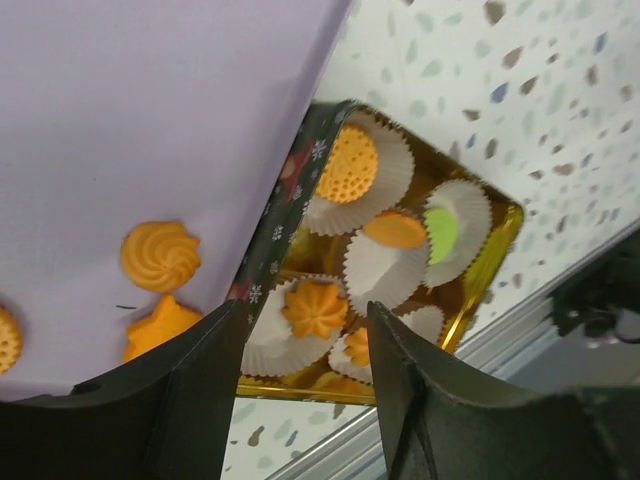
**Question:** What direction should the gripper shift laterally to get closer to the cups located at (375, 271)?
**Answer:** right

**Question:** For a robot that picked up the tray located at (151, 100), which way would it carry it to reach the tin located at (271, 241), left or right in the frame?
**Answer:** right

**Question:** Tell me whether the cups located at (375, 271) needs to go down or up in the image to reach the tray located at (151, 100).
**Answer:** up

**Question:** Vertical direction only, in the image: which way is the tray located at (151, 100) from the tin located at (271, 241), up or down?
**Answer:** up

